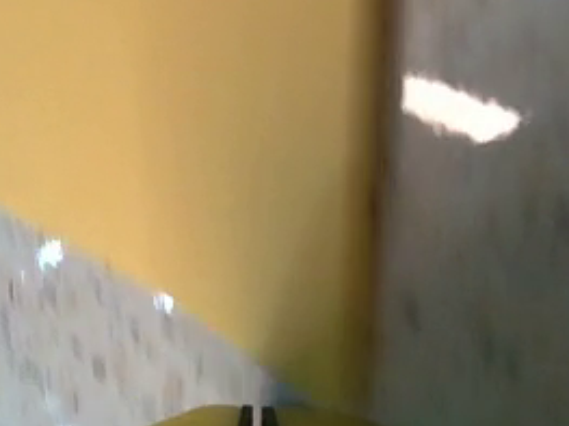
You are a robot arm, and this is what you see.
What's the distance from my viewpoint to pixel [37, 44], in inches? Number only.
3.9
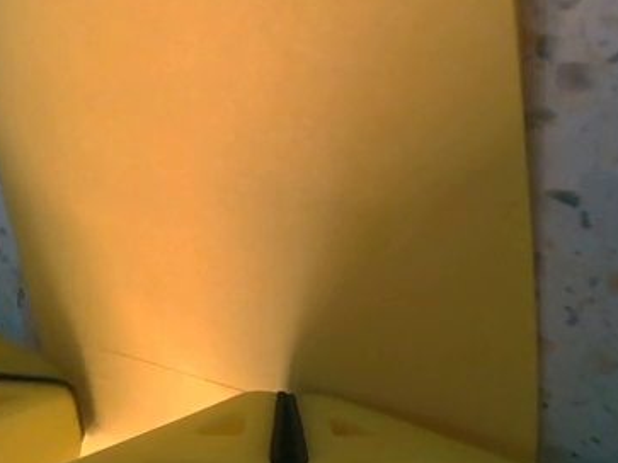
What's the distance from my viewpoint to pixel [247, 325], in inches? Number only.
3.8
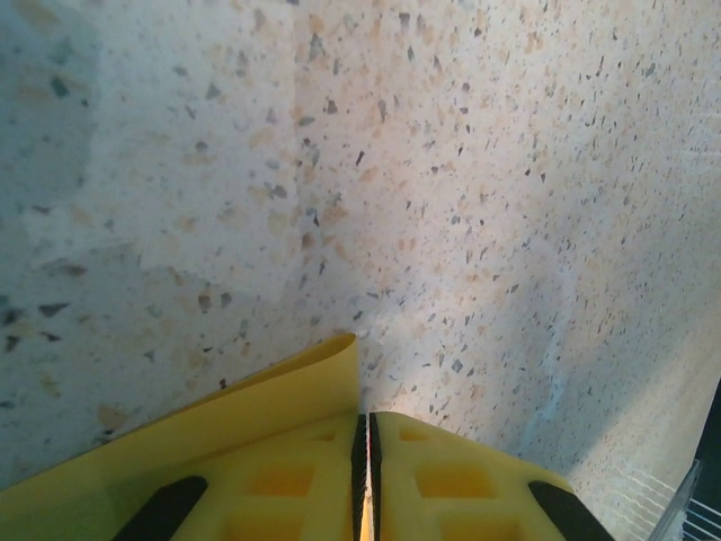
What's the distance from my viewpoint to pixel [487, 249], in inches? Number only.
4.3
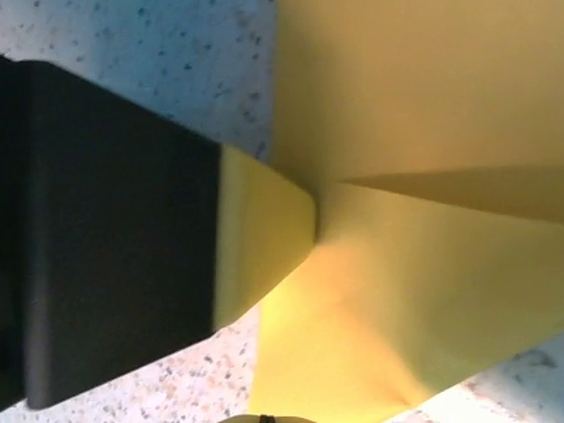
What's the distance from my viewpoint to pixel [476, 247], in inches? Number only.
4.2
